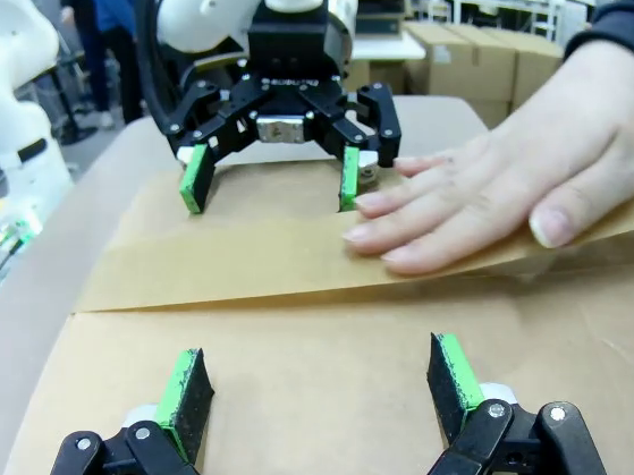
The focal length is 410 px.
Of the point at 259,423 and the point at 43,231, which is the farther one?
the point at 43,231

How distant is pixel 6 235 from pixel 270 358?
2.259 ft

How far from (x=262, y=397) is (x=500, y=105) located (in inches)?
102.06

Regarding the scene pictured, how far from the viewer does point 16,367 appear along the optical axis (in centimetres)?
27.6

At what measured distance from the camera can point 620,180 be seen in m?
0.147

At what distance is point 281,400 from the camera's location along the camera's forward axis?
0.133 metres

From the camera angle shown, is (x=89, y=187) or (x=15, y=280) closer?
(x=15, y=280)

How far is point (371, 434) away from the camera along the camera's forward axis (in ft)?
0.399

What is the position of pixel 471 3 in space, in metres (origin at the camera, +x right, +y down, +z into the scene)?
(1.754, -2.653, 3.928)

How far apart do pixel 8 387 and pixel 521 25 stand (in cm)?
512.5

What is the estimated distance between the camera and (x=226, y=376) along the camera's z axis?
14.3 cm

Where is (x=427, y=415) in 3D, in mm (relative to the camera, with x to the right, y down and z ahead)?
(38, 59, 127)

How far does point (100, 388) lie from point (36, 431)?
1.32 inches

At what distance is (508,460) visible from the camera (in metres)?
0.086

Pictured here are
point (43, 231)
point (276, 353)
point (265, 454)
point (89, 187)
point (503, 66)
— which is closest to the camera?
point (265, 454)

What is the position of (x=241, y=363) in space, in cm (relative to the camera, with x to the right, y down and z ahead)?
(-2.8, 4.7, 14.7)

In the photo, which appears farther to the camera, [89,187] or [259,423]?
[89,187]

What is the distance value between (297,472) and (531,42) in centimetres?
294.3

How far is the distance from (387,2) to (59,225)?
116.8 cm

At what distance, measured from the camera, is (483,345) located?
0.480 ft

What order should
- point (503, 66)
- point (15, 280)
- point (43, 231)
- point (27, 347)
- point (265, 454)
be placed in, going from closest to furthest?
point (265, 454) → point (27, 347) → point (15, 280) → point (43, 231) → point (503, 66)

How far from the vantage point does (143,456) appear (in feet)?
0.262

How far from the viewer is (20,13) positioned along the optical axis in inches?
18.43
